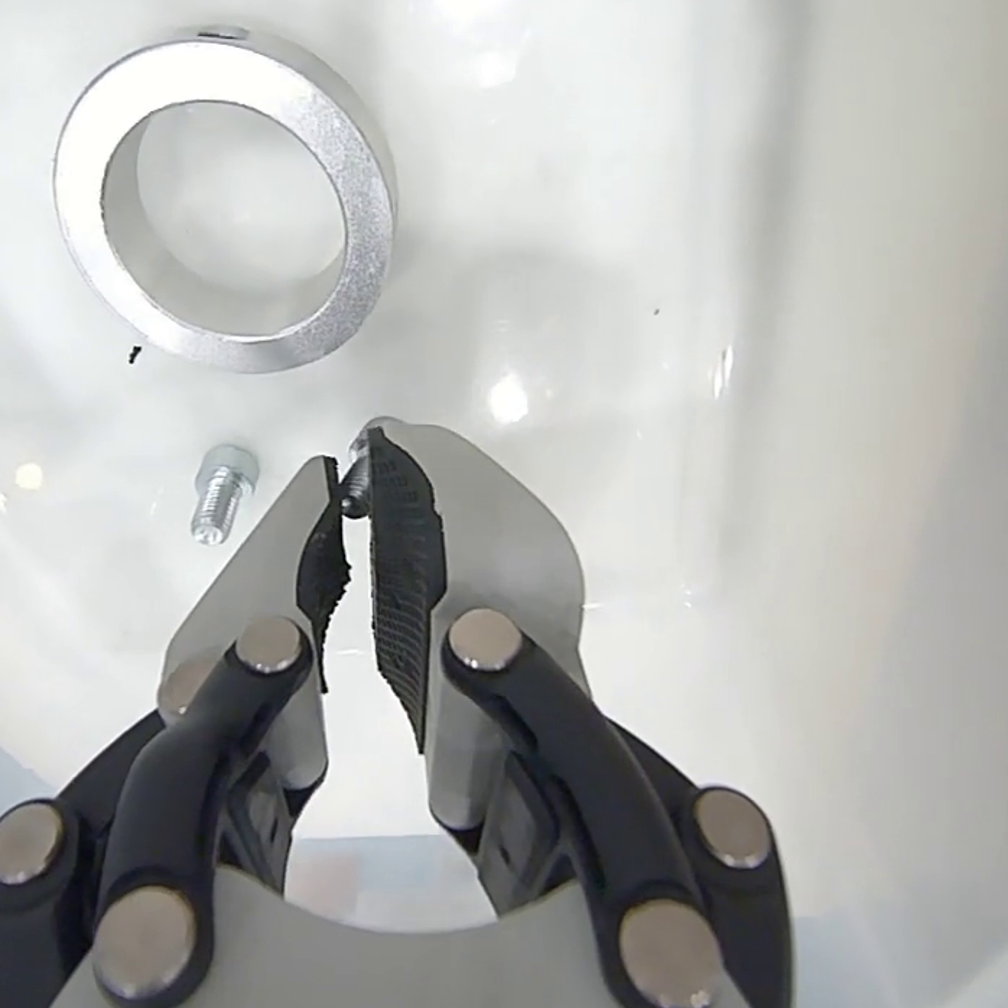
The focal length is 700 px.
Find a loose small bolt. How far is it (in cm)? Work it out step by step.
Pixel: (217, 487)
Endpoints: (195, 540), (242, 447)
Size in the image = sqrt((242 - 195)**2 + (540 - 447)**2) = 104 px
Actual size ~ 2.2 cm
Distance from the camera = focal length * actual size / size in the image = 700 * 2.2 / 104 = 14.8 cm
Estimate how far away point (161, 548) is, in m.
0.170
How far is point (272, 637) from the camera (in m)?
0.088
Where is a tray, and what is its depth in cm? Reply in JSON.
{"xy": [900, 314], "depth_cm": 12.3}
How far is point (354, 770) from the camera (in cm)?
23.9
